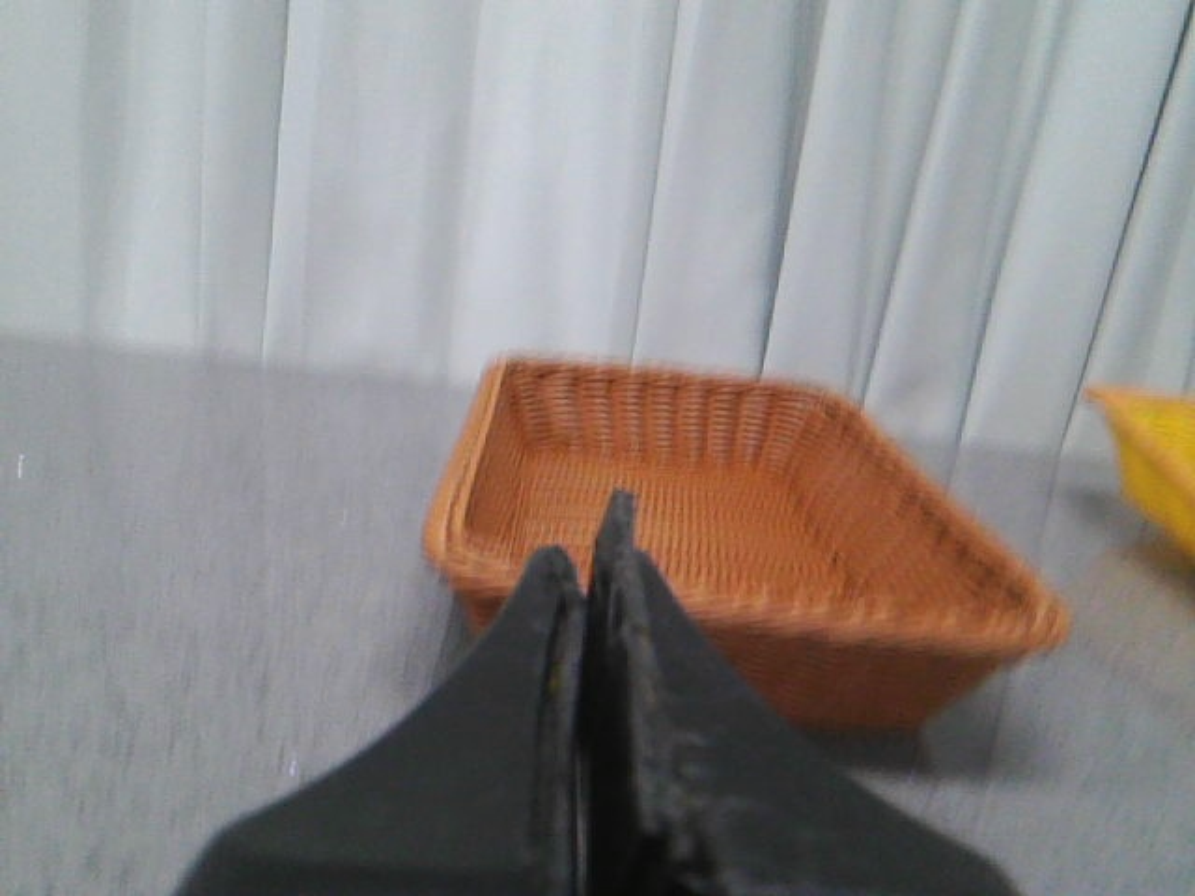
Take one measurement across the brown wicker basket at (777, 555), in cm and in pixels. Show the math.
True span ≈ 25.7 cm
Opposite edges: (457, 451), (1065, 631)
Span in pixels = √((1065 − 457)² + (631 − 451)²) = 634 px
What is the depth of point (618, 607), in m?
0.10
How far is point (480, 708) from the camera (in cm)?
7.5
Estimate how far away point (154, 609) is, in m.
0.39
